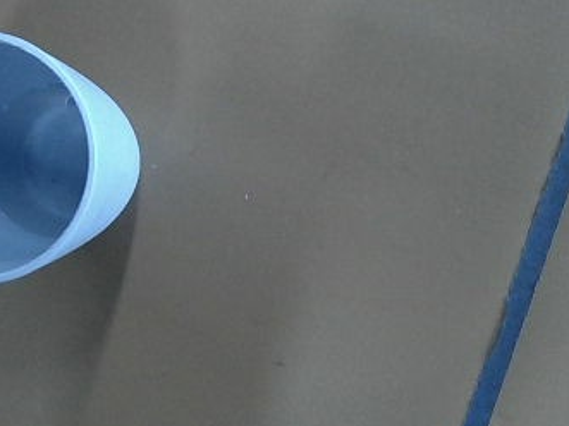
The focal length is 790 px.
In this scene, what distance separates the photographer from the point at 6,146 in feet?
1.078

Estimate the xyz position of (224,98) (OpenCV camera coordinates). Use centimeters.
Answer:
(-2.6, -4.9, 34.1)

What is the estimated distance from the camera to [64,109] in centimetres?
33.4

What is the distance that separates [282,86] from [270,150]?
2.8 centimetres

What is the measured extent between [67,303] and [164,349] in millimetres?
48

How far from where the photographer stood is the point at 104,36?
34.3cm

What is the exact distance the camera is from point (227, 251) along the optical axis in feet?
1.131

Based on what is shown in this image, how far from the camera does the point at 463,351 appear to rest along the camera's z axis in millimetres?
340

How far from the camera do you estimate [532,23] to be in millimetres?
331

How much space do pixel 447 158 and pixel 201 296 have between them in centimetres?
12.0

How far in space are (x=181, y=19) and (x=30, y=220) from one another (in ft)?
0.353

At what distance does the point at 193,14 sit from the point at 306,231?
0.106 meters

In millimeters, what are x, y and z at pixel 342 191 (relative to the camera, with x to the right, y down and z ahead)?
(25, -9, 340)

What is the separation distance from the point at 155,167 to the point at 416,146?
0.113 meters

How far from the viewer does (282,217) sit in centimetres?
34.2

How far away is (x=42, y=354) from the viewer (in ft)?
1.157

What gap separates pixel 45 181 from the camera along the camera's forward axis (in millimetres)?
340

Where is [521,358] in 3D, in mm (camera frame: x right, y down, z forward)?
(99, 60, 339)
